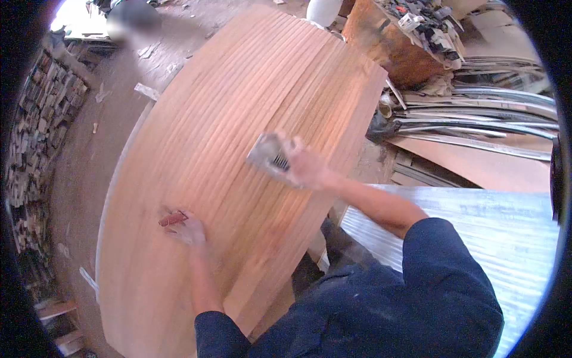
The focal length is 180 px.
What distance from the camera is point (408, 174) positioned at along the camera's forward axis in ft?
4.27

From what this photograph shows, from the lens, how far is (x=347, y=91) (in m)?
0.62

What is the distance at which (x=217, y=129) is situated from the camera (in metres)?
0.54

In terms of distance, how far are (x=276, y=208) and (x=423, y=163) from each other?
1.38 m

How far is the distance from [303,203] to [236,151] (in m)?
0.26

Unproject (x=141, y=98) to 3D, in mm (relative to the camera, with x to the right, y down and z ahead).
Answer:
(-1271, -713, 1113)

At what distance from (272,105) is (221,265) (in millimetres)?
554

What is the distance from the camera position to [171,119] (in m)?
0.51

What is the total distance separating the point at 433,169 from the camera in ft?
3.75

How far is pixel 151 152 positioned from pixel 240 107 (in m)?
0.34

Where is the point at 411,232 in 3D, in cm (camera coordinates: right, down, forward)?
(22.1, 9.3, 26.1)

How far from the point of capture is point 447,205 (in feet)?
1.89

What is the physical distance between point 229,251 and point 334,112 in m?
0.58

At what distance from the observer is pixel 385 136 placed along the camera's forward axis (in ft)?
4.36

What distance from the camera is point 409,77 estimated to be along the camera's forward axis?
3.591ft

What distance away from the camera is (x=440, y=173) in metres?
1.09

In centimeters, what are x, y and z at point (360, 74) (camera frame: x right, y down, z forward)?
(31.7, -44.6, 64.0)

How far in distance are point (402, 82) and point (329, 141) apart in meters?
1.22
